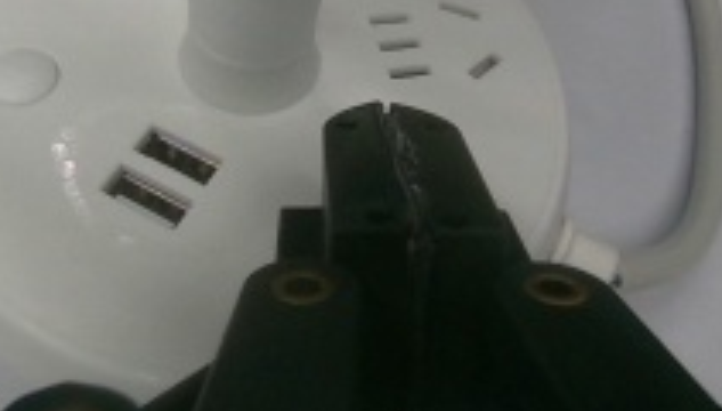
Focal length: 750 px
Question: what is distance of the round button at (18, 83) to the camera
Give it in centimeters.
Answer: 12 cm.

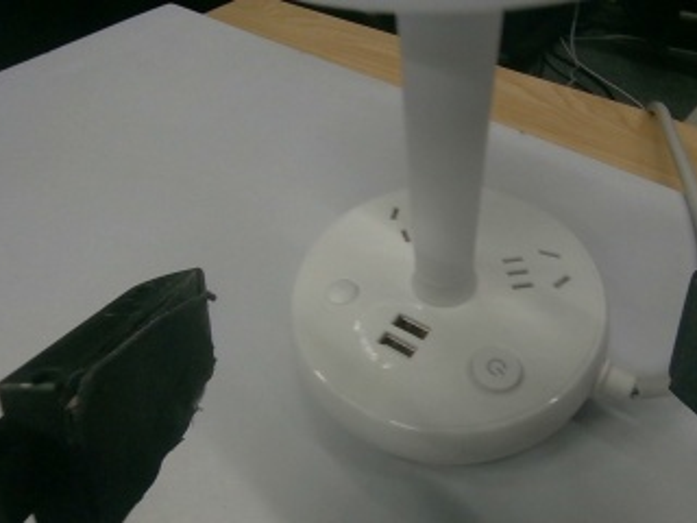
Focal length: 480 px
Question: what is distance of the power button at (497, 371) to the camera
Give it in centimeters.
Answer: 15 cm.

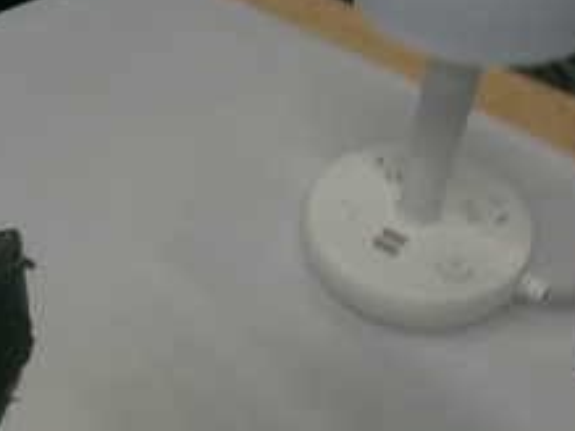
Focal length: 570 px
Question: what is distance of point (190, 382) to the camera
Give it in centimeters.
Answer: 27 cm.

